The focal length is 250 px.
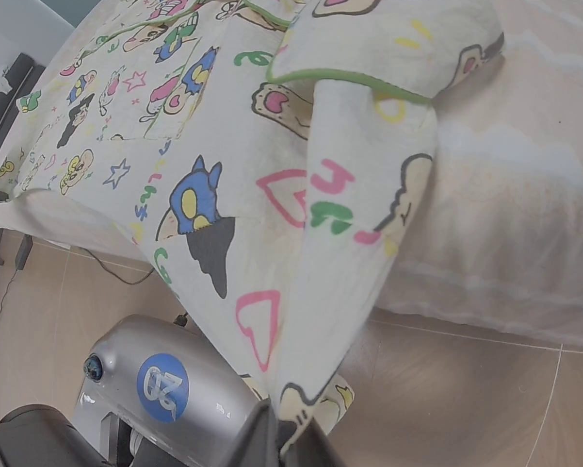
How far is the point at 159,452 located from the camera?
0.28 meters

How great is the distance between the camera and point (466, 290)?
0.12 meters

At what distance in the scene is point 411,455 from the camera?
1.137 feet

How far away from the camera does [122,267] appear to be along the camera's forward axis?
713 millimetres

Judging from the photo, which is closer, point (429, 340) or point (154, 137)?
point (154, 137)

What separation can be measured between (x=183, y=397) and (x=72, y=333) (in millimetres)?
825

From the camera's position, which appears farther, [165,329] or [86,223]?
[165,329]

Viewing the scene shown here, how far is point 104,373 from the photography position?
0.984 feet

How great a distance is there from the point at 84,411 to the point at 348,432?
1.697 feet

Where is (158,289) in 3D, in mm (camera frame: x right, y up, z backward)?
(-375, -150, -640)

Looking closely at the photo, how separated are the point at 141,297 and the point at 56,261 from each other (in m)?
0.67

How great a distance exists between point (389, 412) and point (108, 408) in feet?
1.69

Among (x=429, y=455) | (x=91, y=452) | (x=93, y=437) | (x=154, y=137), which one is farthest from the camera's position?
(x=429, y=455)

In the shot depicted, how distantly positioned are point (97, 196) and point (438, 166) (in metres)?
0.18

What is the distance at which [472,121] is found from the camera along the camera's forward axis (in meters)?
0.09

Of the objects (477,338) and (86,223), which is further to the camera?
(477,338)

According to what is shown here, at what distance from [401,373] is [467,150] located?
0.47 metres

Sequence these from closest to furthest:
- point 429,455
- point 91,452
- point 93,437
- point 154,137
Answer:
point 154,137 < point 91,452 < point 93,437 < point 429,455

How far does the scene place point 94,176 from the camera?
139 mm

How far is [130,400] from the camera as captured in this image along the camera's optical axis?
10.87 inches

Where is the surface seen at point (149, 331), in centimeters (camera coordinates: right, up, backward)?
(-22.2, -14.8, -33.5)

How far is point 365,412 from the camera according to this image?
0.40 m

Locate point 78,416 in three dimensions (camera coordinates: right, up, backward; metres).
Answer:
(-0.413, -0.341, -0.301)
